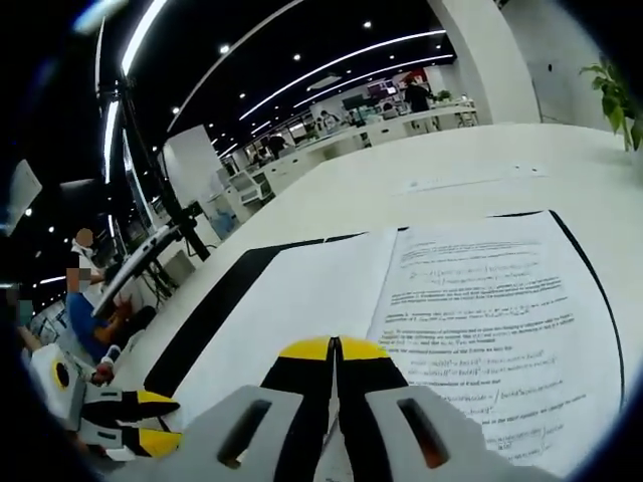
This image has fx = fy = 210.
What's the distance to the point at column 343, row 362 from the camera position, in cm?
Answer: 7.8 centimetres.
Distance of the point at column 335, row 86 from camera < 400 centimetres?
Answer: No.
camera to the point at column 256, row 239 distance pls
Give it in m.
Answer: 0.425 metres.
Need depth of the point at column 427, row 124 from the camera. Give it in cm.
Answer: 356.5 centimetres.
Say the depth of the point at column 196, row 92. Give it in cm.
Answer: 254.4 centimetres.
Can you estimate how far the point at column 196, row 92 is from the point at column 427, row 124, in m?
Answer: 4.621 metres.
